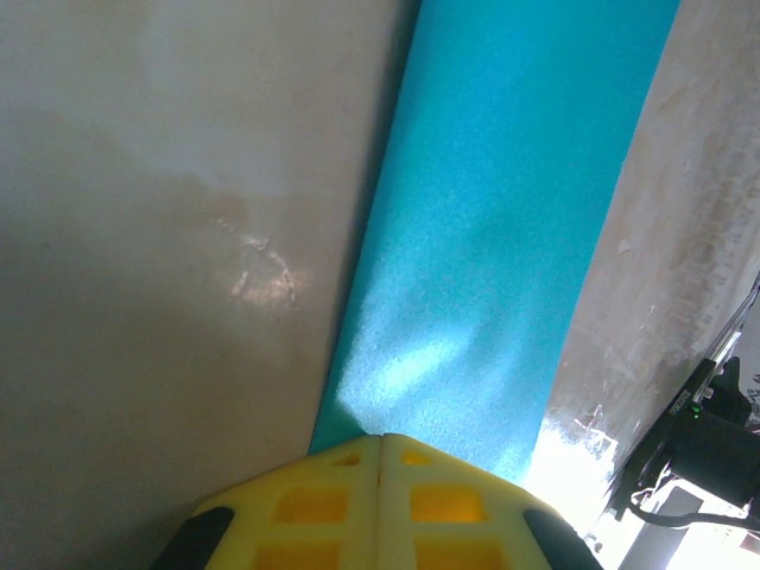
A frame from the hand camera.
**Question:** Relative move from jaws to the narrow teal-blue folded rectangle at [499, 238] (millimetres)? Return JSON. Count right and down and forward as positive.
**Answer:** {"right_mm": 25, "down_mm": -39, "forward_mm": 22}

